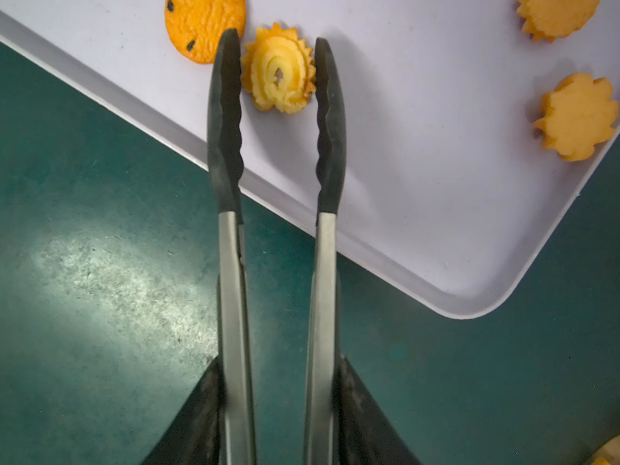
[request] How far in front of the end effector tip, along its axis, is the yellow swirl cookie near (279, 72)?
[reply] Approx. 9.2 centimeters.
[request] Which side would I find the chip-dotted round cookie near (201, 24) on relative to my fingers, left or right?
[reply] Left.
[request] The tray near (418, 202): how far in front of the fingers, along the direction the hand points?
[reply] Approx. 8.8 centimeters.
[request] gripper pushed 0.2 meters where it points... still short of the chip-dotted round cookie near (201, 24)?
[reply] No.
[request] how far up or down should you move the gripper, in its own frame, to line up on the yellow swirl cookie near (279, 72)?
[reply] 9.4 centimeters up.
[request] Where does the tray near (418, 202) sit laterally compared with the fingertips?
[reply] 8.6 centimeters right.
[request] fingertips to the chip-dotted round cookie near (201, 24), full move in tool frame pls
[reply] 4.0 centimeters left; 11.5 centimeters up; 9.9 centimeters forward.
